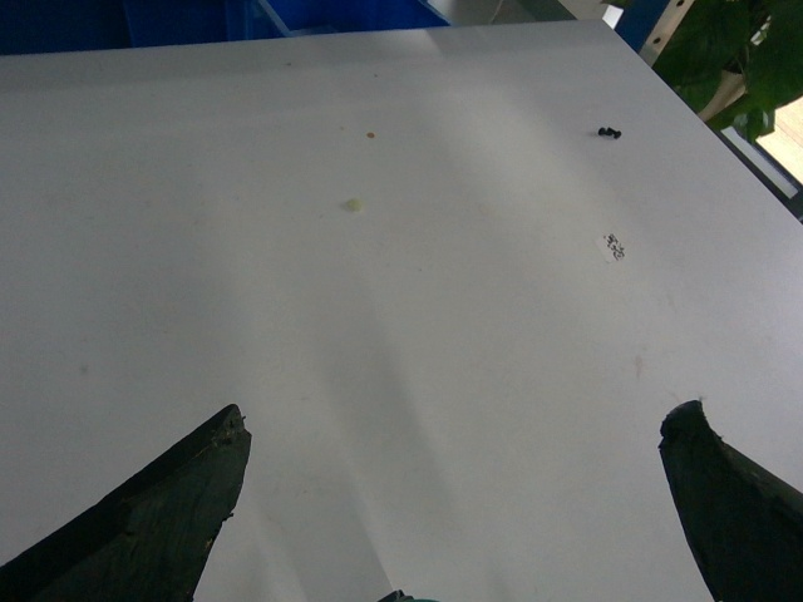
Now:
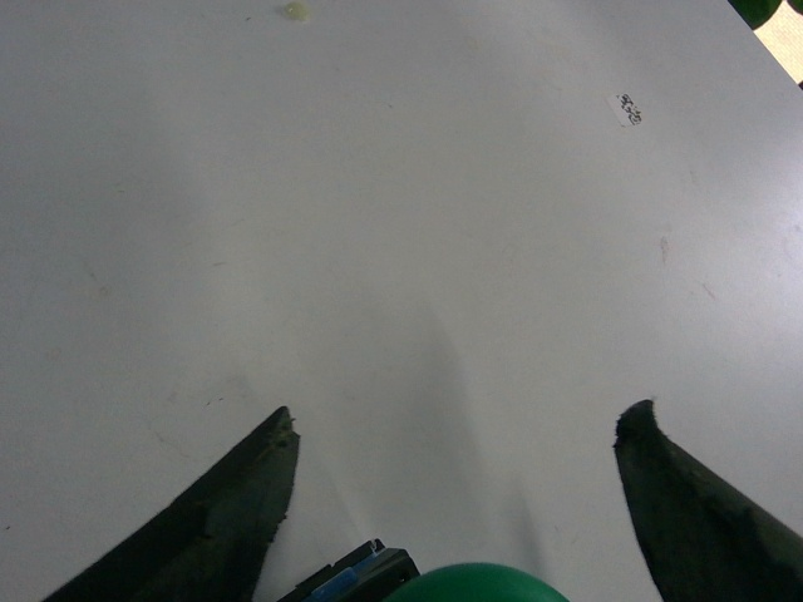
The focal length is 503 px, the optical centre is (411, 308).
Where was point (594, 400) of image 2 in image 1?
[570, 492]
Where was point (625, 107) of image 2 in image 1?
[610, 245]
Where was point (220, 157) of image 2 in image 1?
[302, 321]
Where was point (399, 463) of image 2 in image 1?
[420, 537]
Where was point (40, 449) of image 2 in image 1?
hidden
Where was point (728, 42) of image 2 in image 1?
[711, 172]
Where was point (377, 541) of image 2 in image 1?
[400, 591]
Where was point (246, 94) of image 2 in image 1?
[319, 273]
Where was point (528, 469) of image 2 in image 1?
[515, 544]
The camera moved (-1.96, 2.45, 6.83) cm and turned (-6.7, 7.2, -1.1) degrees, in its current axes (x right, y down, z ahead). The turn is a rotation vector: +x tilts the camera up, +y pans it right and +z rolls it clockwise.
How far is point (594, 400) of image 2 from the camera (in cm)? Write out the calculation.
Same point in image 1: (570, 492)
Lens distortion: small
Without the rotation = (570, 492) rotated by (6.7, -7.2, 1.1) degrees = (496, 426)
Shift in x = 496 − 594 = -98 px
Pixels from centre = 496 − 411 = 85 px
Depth = (focal length × move right − pixels from centre × move ahead) ÷ shift = (503 × (-1.96) − 85 × 6.83) ÷ (-98) = (-985.88 − 580.55) ÷ (-98) = -1566.43 ÷ (-98) = 16.0 cm
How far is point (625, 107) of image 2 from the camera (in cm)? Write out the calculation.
Same point in image 1: (610, 245)
Lens distortion: small
Without the rotation = (610, 245) rotated by (6.7, -7.2, 1.1) degrees = (545, 191)
Shift in y = 191 − 107 = 84 px
Pixels from centre = 191 − 308 = -117 px
Depth = (focal length × move down − pixels from centre × move ahead) ÷ shift = (503 × 2.45 − (-117) × 6.83) ÷ 84 = (1232.35 − (-799.11)) ÷ 84 = 2031.46 ÷ 84 = 24.2 cm
